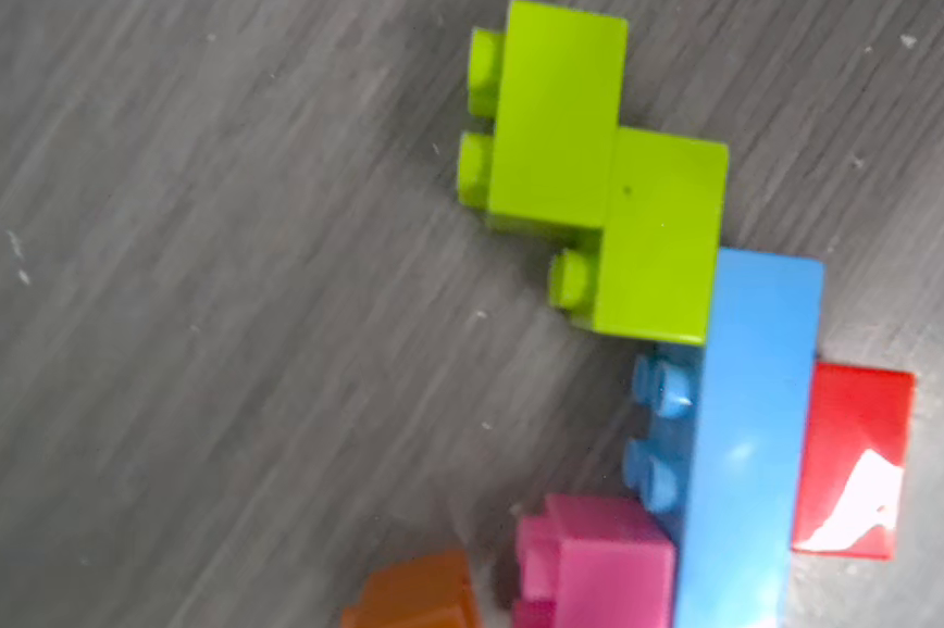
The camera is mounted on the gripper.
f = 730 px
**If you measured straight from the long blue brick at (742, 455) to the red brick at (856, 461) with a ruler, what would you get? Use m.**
0.022 meters.

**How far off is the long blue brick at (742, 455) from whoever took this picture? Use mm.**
121 millimeters.

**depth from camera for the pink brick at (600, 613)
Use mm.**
120 millimeters.

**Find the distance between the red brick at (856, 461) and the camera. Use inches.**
5.0 inches.

